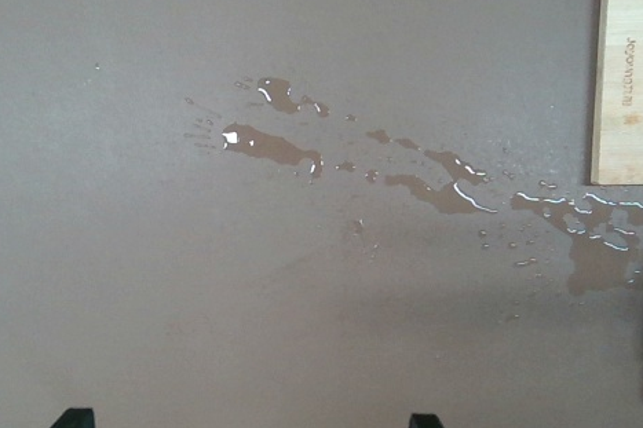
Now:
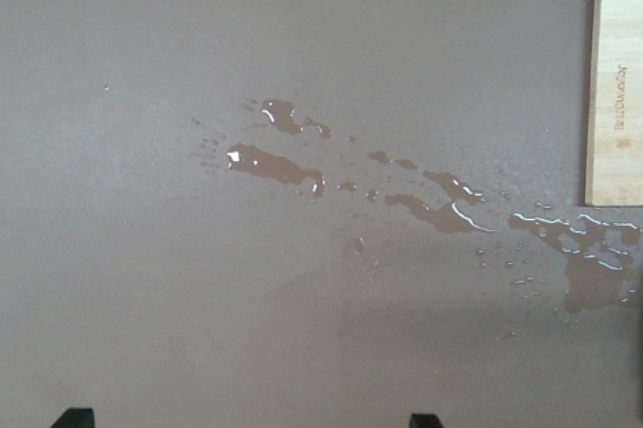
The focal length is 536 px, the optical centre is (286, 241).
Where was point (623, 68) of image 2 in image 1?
[631, 41]
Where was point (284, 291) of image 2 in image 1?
[282, 274]
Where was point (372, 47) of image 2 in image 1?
[371, 21]
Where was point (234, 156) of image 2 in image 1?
[230, 136]
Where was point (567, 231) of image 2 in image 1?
[573, 211]
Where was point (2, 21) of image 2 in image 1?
out of view
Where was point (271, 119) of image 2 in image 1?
[268, 97]
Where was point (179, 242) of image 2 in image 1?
[174, 226]
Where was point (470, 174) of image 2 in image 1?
[472, 153]
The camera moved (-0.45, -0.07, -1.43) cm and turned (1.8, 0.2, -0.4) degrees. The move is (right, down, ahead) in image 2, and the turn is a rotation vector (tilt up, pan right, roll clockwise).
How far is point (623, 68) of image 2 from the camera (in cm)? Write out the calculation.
In image 1: (631, 41)
Lens distortion: small
Corrected for the turn = (631, 41) rotated by (-1.8, -0.2, 0.4) degrees = (626, 63)
Disparity in y = 63 - 68 = -5 px, too small to triangulate
Estimated depth: about 58.5 cm
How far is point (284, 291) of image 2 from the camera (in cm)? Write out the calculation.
In image 1: (282, 274)
Lens distortion: small
Corrected for the turn = (282, 274) rotated by (-1.8, -0.2, 0.4) degrees = (280, 291)
Disparity in x = 280 - 284 = -4 px, too small to triangulate
Estimated depth: about 62.4 cm
